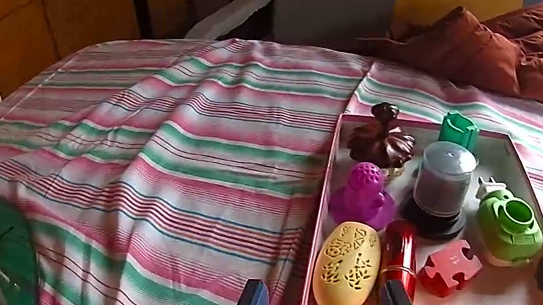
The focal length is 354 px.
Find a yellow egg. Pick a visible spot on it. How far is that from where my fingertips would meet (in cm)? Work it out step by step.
Where the fingertips would meet: pixel (322, 287), depth ~ 13.1 cm
Yellow egg: pixel (347, 265), depth ~ 22.9 cm
Ahead = object depth - fingertip depth = 22.9 - 13.1 = 9.8 cm
Right of the fingertips ~ 1.6 cm
Down from the fingertips ~ 1.2 cm
Distance = sqrt(ahead**2 + right**2 + down**2) = sqrt(9.8**2 + 1.6**2 + 1.2**2) = 10.0 cm
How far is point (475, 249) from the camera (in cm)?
27.0
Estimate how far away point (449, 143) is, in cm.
26.3
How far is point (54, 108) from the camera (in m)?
0.456
